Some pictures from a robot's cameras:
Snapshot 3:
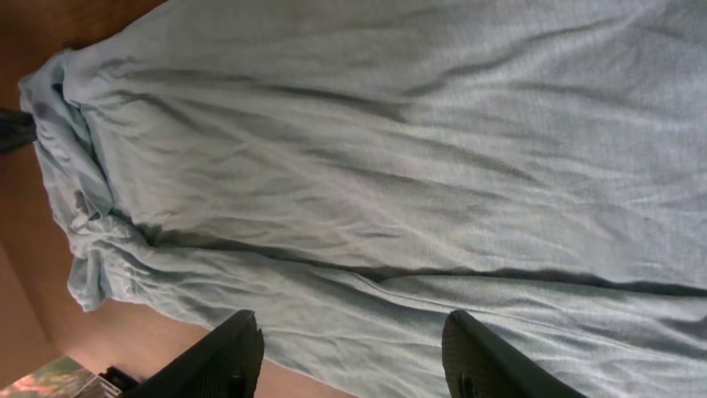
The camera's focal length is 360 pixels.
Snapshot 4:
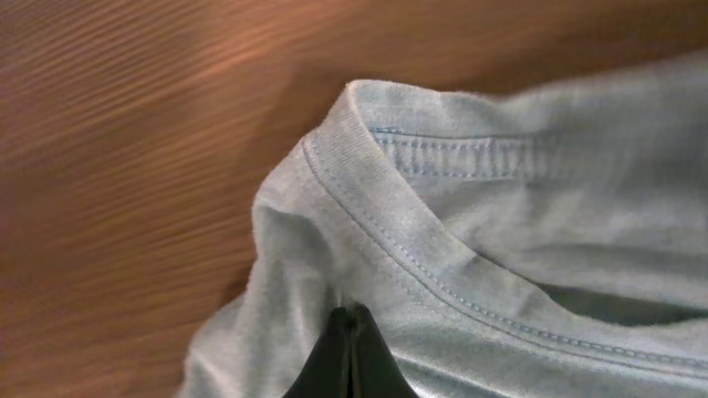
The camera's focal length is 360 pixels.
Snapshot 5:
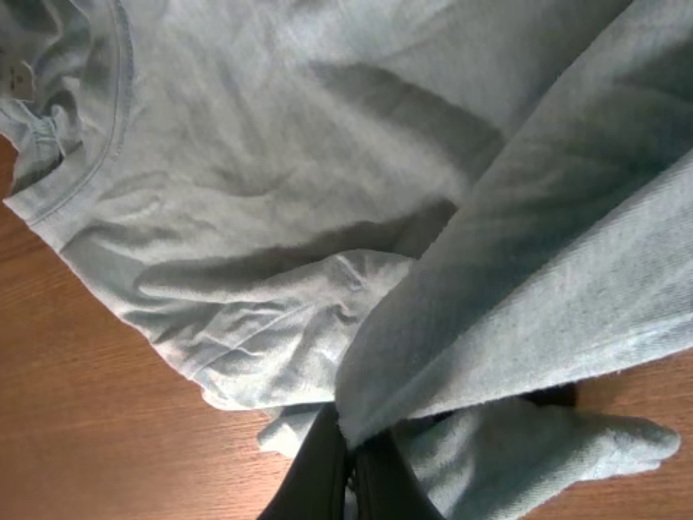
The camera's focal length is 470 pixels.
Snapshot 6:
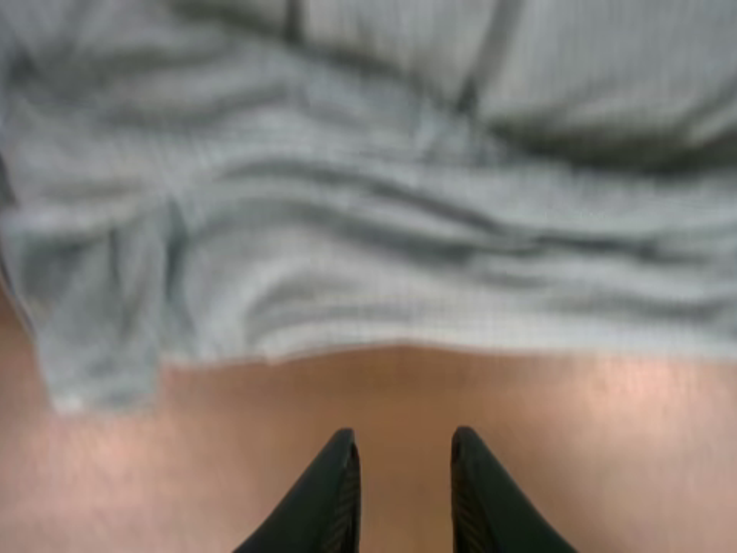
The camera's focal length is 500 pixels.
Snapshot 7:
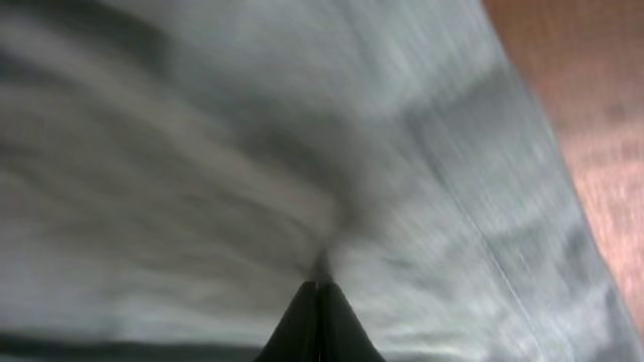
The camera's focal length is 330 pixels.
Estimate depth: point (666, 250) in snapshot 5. 0.13 m or so.
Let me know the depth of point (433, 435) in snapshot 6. Around 0.26 m.
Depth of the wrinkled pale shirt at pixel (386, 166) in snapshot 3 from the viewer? Maybe 0.20 m.
